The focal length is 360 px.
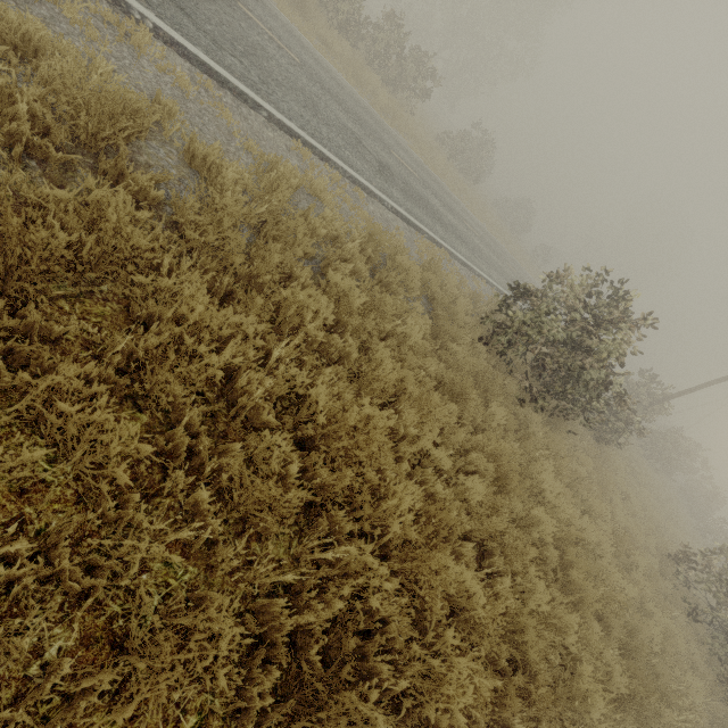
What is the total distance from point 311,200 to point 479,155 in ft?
87.8

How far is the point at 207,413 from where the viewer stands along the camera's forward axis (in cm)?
318

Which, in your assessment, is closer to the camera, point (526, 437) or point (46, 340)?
point (46, 340)

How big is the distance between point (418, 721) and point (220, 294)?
4101mm

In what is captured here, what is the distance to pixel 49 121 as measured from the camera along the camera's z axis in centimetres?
299

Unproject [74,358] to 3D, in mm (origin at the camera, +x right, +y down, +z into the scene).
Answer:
(-2089, -37, 2627)

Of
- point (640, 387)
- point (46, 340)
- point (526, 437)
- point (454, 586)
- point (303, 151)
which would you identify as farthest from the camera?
point (640, 387)

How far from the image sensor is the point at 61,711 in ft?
5.88

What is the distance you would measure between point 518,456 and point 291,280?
550 cm

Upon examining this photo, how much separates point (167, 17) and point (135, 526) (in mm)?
7125

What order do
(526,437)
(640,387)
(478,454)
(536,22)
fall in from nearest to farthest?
(478,454) → (526,437) → (640,387) → (536,22)

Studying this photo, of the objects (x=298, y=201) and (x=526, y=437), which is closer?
(x=298, y=201)

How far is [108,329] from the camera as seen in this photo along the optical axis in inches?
115

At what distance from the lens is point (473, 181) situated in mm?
29734

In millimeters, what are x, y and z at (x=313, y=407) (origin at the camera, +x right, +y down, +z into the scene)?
(-514, 444, 3693)

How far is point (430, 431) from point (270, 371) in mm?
2819

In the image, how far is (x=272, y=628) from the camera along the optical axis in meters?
2.58

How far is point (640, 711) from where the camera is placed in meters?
5.68

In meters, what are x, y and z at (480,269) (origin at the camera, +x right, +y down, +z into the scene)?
(4.68, -3.81, 14.62)

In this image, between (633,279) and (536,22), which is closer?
(536,22)

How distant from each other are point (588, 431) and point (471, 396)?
10.1m

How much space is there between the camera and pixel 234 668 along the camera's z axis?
7.93 ft

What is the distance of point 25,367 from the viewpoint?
239cm
